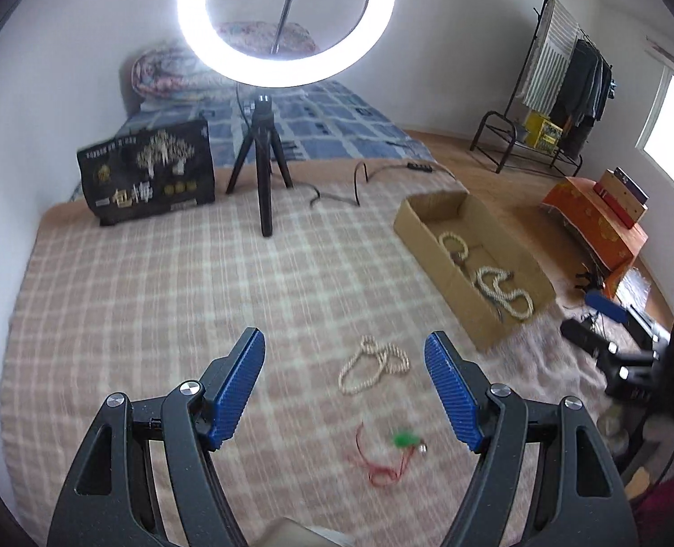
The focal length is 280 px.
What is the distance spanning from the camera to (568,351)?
0.337 m

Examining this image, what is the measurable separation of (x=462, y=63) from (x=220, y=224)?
2009 millimetres

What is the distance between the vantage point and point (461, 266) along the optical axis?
39.8cm

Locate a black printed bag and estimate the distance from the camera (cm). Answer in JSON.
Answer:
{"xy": [147, 176], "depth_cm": 34.0}

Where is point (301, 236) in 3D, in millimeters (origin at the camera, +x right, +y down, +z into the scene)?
(-53, -55, 408)

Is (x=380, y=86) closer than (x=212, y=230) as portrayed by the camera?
No

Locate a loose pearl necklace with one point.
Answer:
(376, 366)

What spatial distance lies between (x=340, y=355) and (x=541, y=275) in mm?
344

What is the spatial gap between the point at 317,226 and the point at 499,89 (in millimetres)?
2276

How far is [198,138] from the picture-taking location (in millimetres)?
346

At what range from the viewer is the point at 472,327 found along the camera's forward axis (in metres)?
0.328

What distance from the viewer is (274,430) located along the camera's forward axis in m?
0.234

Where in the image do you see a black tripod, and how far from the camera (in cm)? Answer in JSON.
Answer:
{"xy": [263, 166], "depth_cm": 36.2}

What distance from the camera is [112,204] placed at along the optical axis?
33.1cm

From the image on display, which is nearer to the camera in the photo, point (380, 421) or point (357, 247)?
point (380, 421)

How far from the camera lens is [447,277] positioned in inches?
13.94

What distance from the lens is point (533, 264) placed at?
0.375 m

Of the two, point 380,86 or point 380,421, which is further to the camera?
point 380,86

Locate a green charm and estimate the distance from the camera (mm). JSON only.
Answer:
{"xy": [406, 439], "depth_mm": 245}

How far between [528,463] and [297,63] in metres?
0.581

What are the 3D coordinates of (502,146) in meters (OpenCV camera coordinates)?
(1.516, -1.150, 1.999)

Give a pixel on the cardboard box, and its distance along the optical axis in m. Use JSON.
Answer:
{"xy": [435, 249], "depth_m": 0.359}
